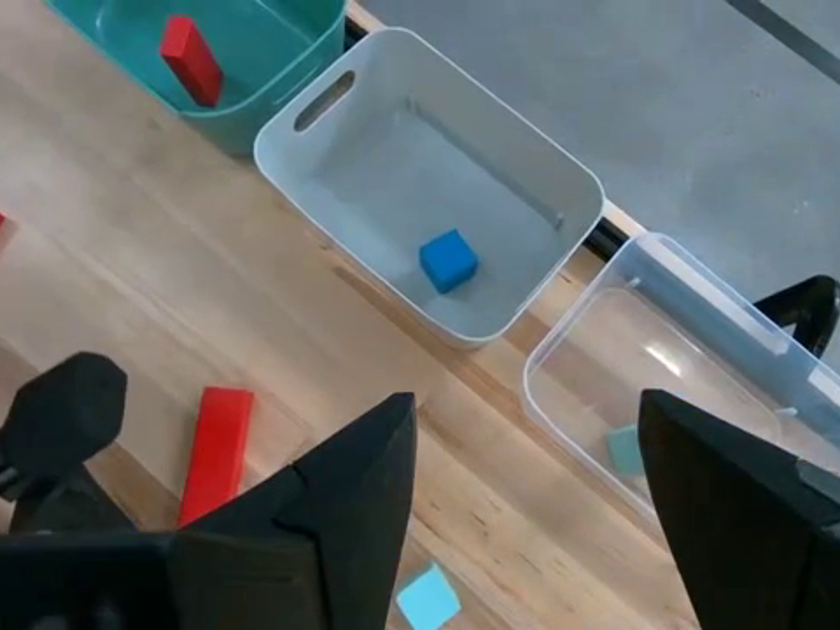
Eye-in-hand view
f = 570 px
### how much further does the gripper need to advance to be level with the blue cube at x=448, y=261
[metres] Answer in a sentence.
Along the gripper's pointing direction, the blue cube at x=448, y=261 lies ahead of the fingertips by 0.289 metres.

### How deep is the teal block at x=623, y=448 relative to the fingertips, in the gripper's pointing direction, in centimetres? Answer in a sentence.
The forward offset of the teal block at x=623, y=448 from the gripper's fingertips along the gripper's axis is 25.3 centimetres.

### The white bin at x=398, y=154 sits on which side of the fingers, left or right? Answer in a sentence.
Relative to my fingers, the white bin at x=398, y=154 is on my left.

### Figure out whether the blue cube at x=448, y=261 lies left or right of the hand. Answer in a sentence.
The side of the gripper that the blue cube at x=448, y=261 is on is the left.

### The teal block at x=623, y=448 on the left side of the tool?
no

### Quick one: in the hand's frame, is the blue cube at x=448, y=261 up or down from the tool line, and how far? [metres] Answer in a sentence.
In the end effector's frame, the vertical correction needed to align with the blue cube at x=448, y=261 is 0.047 metres down.

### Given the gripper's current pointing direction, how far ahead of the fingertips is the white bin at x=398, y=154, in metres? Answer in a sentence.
Ignoring sideways offset, the white bin at x=398, y=154 is ahead of the fingertips along the gripper's pointing direction by 0.369 metres.

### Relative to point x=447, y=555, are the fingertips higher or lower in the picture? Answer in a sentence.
The fingertips are higher in the picture.

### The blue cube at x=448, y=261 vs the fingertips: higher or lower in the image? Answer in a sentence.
In the image, the blue cube at x=448, y=261 appears higher than the fingertips.

